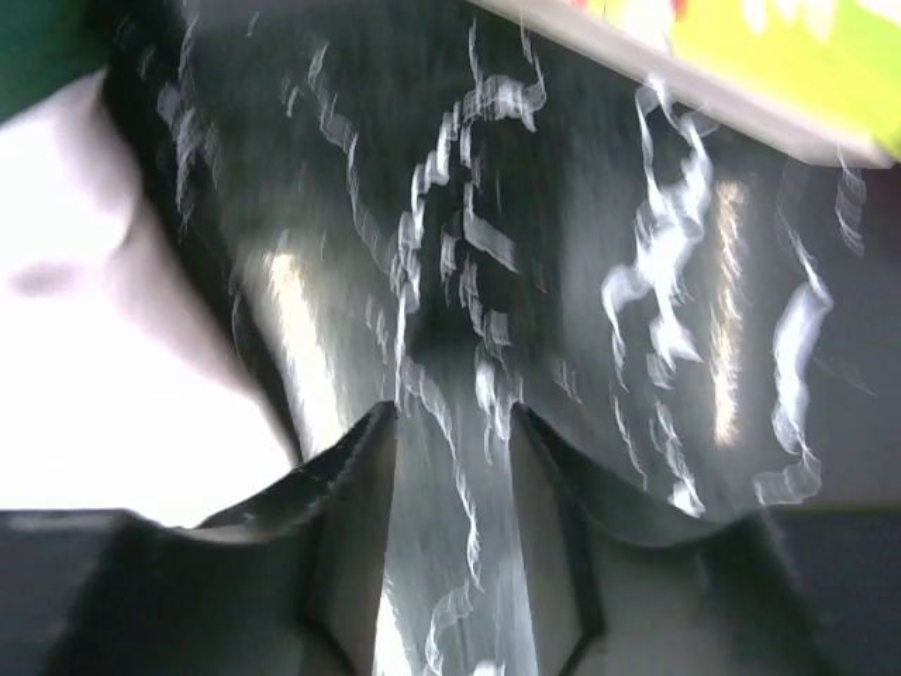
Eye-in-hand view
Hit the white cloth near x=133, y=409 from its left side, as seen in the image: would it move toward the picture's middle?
yes
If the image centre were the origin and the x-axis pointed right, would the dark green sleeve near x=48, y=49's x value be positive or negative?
negative
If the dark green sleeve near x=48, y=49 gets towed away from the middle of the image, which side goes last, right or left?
right
